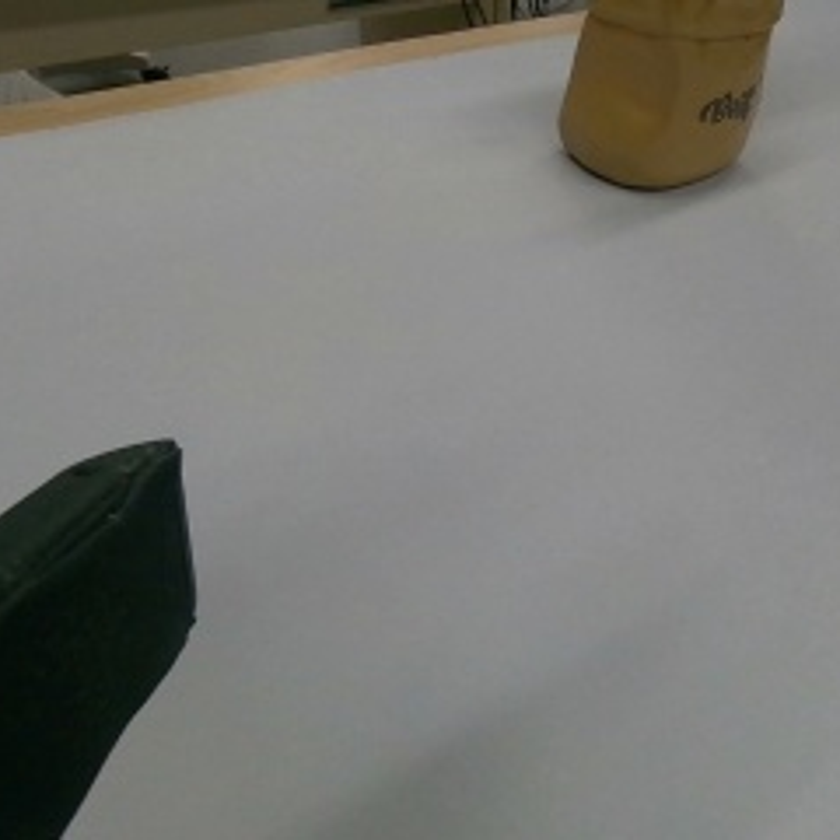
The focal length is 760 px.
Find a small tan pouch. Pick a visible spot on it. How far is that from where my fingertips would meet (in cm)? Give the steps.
Where the fingertips would meet: pixel (544, 470), depth: about 11.4 cm
Small tan pouch: pixel (673, 54), depth: about 28.0 cm
Ahead = object depth - fingertip depth = 28.0 - 11.4 = 16.6 cm
Right of the fingertips: about 6.2 cm
Down from the fingertips: about -14.3 cm
Distance = sqrt(ahead^2 + right^2 + down^2) = sqrt(16.6^2 + 6.2^2 + (-14.3)^2) = 22.8 cm
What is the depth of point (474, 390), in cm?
21.9
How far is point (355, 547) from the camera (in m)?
0.176
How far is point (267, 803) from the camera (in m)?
0.134
